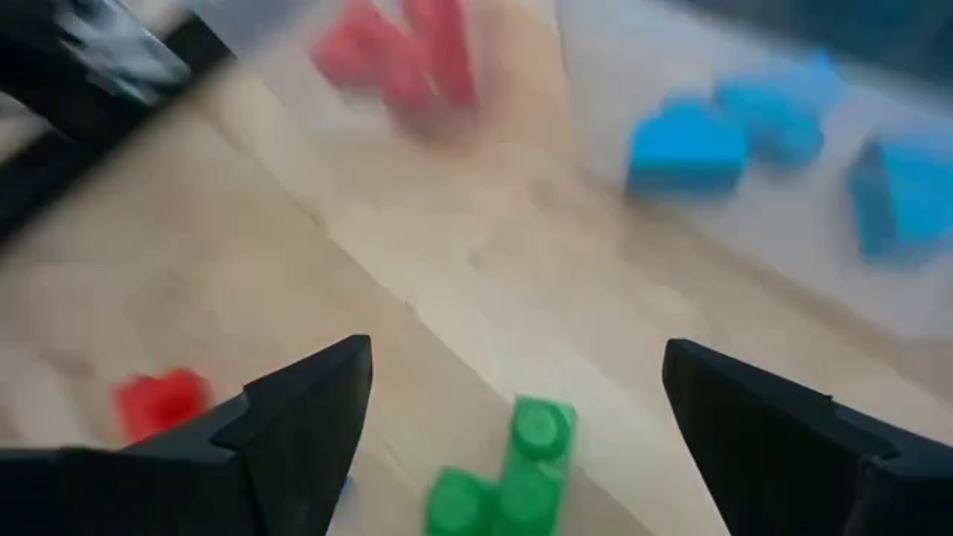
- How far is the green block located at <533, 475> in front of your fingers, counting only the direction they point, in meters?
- 0.083 meters
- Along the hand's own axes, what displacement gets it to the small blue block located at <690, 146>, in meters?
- right: 0.111 meters; up: 0.025 meters; forward: 0.191 meters
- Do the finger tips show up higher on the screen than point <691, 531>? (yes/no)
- yes
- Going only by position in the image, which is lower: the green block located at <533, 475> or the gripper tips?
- the green block located at <533, 475>
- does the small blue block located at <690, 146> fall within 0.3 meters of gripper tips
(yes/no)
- yes
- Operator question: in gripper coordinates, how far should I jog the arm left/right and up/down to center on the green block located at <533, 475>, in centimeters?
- right: 1.5 centimeters; down: 11.7 centimeters
